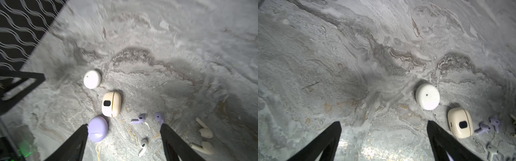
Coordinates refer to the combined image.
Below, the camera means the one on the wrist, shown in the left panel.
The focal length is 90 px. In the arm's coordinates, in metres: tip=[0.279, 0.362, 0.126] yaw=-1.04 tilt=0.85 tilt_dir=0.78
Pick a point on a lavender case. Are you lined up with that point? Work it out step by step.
Lavender case: at (97, 129)
Spot straight below the gripper: (137, 120)
Error right in the picture ≈ -0.087 m
Error up in the picture ≈ -0.016 m
Picture right, in the arm's axes = (cos(yaw), sin(yaw)) = (cos(-1.04), sin(-1.04)) = (0.506, -0.862)
Picture up, in the arm's axes = (-sin(yaw), cos(yaw)) = (0.862, 0.506)
Move = error right * picture right + error up * picture up = -0.087 * (0.506, -0.862) + (-0.016) * (0.862, 0.506) = (-0.058, 0.067) m
Target = tip + move = (0.279, 0.362) + (-0.058, 0.067) = (0.221, 0.429) m
Distance to move = sqrt((-0.058)^2 + 0.067^2) = 0.089 m
Lined up (within 0.02 m)? 0.089 >= 0.02, so no
